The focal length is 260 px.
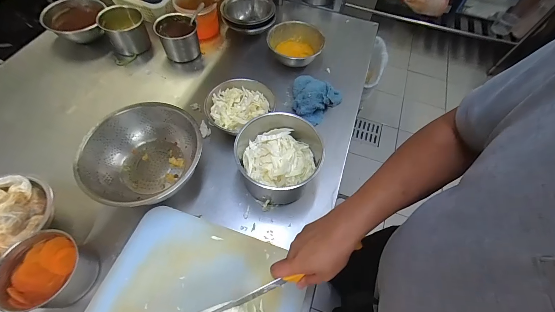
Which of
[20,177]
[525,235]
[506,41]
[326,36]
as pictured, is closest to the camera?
[525,235]

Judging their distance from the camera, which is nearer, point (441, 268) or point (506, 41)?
point (441, 268)

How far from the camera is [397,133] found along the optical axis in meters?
1.730

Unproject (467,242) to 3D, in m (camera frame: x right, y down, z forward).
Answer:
(0.170, 0.077, 0.228)

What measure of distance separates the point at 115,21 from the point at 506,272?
1041 mm

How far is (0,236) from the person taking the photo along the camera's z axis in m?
0.445

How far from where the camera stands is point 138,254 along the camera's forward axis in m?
0.475

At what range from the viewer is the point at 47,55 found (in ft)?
2.407

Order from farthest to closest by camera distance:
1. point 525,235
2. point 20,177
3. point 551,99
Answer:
point 20,177
point 551,99
point 525,235

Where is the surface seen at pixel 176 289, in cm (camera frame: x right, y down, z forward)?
(-17.9, 23.6, 45.1)

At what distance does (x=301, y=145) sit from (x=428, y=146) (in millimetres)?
261

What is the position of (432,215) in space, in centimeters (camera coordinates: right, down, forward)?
(18.1, 6.9, 29.7)

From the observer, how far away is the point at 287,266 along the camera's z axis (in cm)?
37.5

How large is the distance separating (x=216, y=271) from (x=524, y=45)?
2351 millimetres

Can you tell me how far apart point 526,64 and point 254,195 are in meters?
0.472

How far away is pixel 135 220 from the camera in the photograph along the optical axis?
532 millimetres

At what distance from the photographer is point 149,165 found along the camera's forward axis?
22.51 inches

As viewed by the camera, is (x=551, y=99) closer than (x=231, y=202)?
Yes

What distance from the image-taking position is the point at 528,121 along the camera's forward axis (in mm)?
234

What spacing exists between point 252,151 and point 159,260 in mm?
276

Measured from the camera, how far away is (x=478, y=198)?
23.7cm

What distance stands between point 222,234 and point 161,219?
0.127 meters

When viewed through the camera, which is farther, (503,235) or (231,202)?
(231,202)
